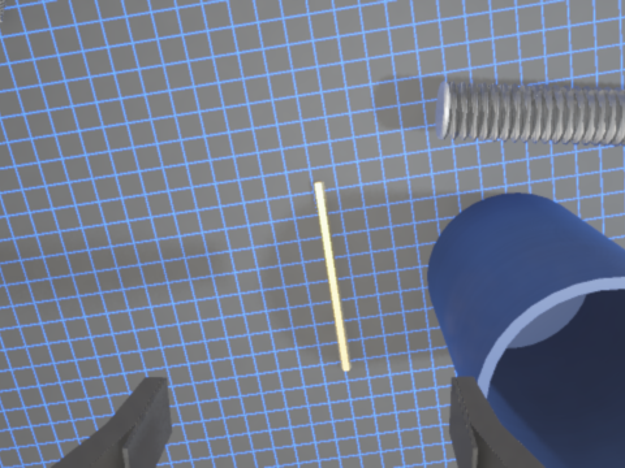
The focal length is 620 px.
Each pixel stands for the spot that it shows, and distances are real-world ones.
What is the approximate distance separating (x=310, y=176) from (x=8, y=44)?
119mm

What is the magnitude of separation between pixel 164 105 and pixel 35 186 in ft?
0.20

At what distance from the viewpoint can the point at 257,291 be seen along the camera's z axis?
0.25 m

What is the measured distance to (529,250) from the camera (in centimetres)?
17.7

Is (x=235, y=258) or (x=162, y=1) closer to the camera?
(x=162, y=1)

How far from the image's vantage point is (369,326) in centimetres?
25.6

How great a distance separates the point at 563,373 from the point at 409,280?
6.8cm

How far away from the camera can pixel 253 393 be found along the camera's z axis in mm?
267

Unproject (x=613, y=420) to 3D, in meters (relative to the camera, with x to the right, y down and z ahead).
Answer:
(0.095, 0.059, 0.190)

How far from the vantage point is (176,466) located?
0.915 feet

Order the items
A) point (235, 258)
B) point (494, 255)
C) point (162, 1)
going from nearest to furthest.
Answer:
point (494, 255) < point (162, 1) < point (235, 258)

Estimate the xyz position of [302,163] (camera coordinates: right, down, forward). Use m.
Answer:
(-0.004, -0.027, 0.238)

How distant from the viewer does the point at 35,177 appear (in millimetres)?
245

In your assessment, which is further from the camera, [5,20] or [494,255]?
[5,20]

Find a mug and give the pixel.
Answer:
(589,347)

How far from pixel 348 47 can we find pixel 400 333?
0.381 ft

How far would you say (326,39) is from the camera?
225 millimetres

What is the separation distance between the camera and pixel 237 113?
23.4 centimetres
